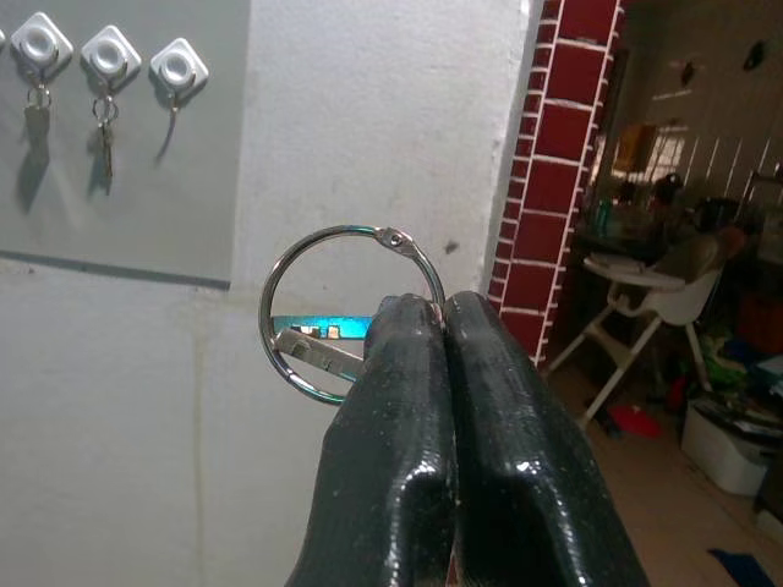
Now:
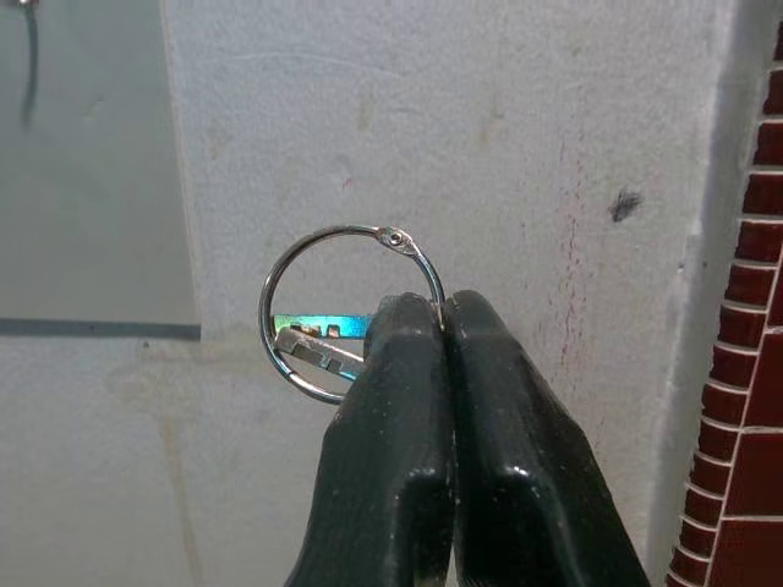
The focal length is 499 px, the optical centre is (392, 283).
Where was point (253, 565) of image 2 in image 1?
[235, 430]
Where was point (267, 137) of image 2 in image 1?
[285, 189]
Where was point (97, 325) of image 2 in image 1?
[169, 276]
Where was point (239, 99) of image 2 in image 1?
[273, 169]
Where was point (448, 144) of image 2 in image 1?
[373, 205]
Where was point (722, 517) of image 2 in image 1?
hidden
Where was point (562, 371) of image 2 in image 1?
hidden
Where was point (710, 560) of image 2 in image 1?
hidden
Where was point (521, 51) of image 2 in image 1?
[411, 169]
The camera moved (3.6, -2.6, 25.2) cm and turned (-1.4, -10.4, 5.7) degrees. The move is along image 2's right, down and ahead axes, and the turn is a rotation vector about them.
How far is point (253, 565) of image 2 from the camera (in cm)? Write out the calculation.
Same point in image 1: (235, 430)
Lens distortion: small
With the camera's turn undone = (235, 430) rotated by (1.4, 10.4, -5.7) degrees = (345, 422)
Parallax in y = 422 − 565 = -143 px
Pixels from centre = 422 − 283 = 139 px
Depth = (focal length × move down − pixels from centre × move ahead) ÷ parallax = (499 × (-2.6) − 139 × 25.2) ÷ (-143) = (-1297.4 − 3502.8) ÷ (-143) = -4800.2 ÷ (-143) = 33.6 cm
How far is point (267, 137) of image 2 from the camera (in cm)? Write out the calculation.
Same point in image 1: (285, 189)
Lens distortion: small
With the camera's turn undone = (285, 189) rotated by (1.4, 10.4, -5.7) degrees = (368, 185)
Parallax in x = 368 − 267 = 101 px
Pixels from centre = 368 − 392 = -24 px
Depth = (focal length × move right − pixels from centre × move ahead) ÷ parallax = (499 × 3.6 − (-24) × 25.2) ÷ 101 = (1796.4 − (-604.8)) ÷ 101 = 2401.2 ÷ 101 = 23.8 cm
